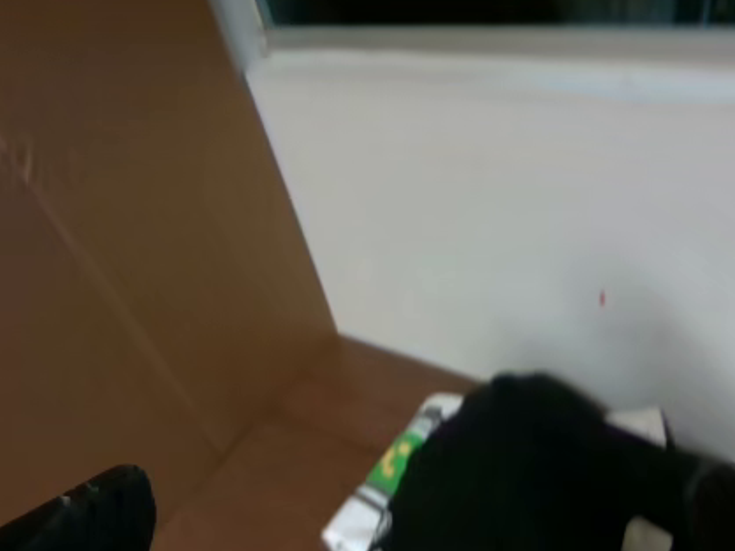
The TCP, moving up or down in the tool frame to center on the white garment at x=377, y=499, needs to go 29 cm down.
In the gripper's forward direction, the gap from the tips to the white garment at x=377, y=499 measures 28 cm.
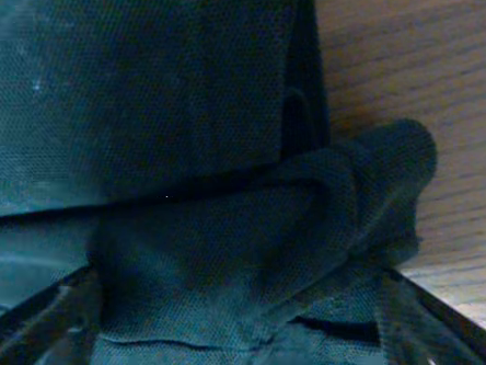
The TCP, moving up or down in the tool frame to center on the black fabric at x=166, y=135, needs to go 4 cm up.
